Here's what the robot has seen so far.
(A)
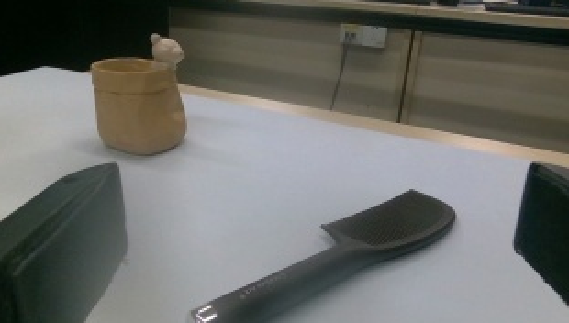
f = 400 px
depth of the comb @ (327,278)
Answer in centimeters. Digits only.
22.2
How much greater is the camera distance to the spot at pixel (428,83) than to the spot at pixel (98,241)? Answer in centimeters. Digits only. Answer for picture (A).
140.8
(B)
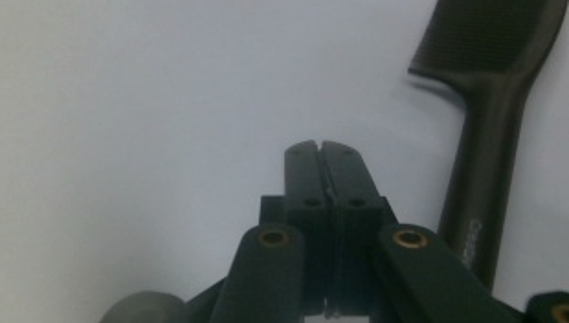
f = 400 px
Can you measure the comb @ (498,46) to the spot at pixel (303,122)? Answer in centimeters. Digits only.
8.4
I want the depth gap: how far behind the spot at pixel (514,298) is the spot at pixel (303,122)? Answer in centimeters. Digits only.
4.4
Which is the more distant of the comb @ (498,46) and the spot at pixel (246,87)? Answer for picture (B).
spot at pixel (246,87)
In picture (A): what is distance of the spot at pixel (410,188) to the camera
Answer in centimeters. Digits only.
33.5
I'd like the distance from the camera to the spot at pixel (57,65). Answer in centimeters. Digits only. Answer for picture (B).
22.0
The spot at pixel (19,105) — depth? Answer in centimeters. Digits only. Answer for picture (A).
48.8
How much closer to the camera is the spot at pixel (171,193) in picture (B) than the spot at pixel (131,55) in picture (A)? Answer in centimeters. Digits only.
128.5
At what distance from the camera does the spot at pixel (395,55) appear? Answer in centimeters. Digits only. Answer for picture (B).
17.6
